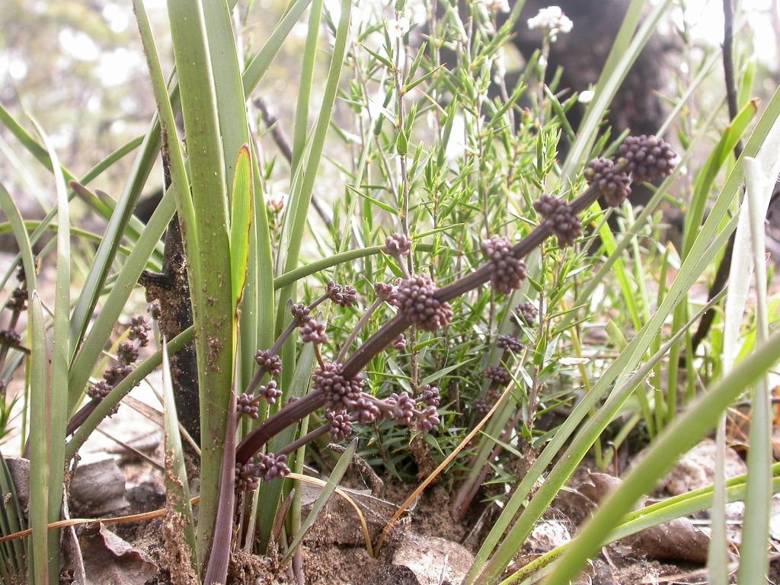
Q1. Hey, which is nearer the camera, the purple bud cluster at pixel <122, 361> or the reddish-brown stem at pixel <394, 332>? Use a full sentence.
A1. The nearer to the camera, of the purple bud cluster at pixel <122, 361> and the reddish-brown stem at pixel <394, 332>, is the reddish-brown stem.

